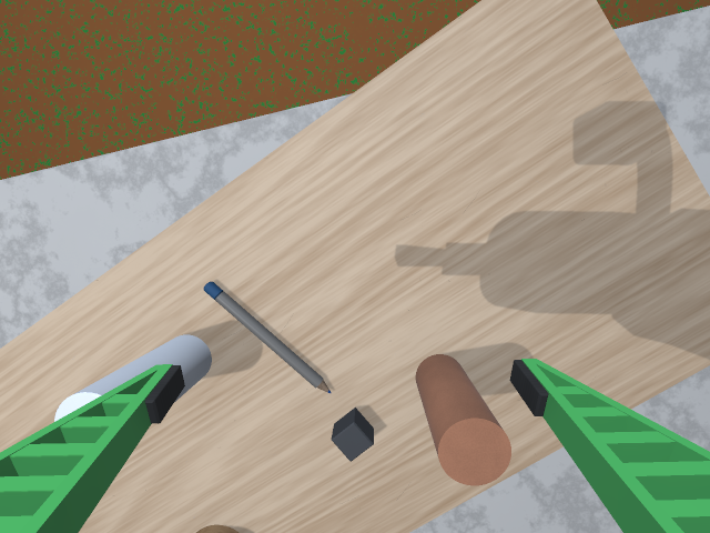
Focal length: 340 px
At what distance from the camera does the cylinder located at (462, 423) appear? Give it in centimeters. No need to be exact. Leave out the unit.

16

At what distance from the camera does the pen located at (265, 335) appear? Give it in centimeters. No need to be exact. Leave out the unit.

24

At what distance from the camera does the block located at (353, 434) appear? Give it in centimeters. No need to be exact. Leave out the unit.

23

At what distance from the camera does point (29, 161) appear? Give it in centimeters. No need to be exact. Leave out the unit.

93

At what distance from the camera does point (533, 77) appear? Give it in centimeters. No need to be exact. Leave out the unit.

22

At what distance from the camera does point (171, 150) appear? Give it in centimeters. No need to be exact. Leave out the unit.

24

